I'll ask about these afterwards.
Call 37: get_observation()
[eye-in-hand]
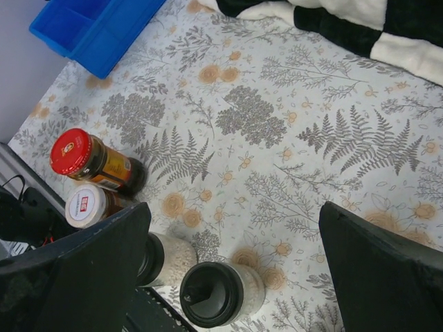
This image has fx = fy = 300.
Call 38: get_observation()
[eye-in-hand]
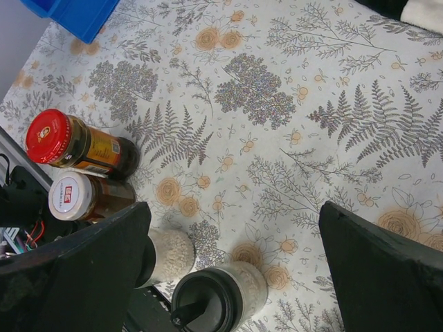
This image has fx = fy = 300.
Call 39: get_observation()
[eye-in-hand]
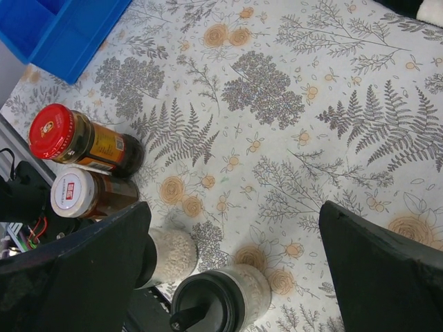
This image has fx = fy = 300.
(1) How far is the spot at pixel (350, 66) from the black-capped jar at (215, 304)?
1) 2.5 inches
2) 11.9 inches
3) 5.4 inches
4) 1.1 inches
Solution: 2
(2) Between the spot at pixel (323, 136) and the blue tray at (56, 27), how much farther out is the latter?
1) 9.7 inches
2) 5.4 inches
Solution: 2
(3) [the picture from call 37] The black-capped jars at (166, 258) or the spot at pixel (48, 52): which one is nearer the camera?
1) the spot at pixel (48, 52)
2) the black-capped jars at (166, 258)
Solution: 2
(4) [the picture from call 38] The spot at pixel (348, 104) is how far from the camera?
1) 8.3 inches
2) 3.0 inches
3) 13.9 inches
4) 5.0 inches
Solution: 3
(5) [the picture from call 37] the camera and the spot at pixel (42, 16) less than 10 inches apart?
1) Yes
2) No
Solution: 2
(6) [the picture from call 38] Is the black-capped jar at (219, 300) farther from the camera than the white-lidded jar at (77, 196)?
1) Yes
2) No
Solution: 2
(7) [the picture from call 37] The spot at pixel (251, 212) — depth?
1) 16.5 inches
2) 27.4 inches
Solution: 1
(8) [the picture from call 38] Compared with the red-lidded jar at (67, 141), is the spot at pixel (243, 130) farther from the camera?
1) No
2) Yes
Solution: 2
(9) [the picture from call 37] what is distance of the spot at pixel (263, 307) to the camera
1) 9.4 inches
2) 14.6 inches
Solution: 2
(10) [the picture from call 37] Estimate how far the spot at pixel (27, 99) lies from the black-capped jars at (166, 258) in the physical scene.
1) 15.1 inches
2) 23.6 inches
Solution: 2
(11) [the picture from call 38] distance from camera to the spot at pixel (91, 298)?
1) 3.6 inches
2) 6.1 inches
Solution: 1
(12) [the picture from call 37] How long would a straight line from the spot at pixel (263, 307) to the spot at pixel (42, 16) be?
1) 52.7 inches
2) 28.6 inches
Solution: 2
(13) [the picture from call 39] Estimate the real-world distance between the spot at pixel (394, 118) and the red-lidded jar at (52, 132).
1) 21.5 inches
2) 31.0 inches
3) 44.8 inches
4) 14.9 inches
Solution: 4
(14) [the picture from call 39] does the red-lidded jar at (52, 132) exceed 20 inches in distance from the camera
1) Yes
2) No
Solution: 2
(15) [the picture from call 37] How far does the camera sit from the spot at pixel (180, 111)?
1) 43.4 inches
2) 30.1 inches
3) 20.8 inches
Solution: 3
